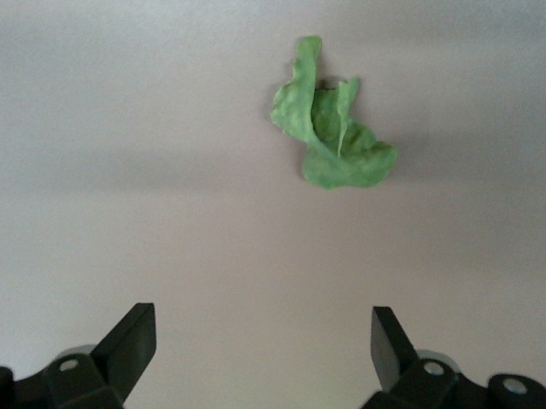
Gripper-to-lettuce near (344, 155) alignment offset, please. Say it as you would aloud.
Right fifty-three millimetres; up seventy-five millimetres.
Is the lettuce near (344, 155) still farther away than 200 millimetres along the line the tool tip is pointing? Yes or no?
No.
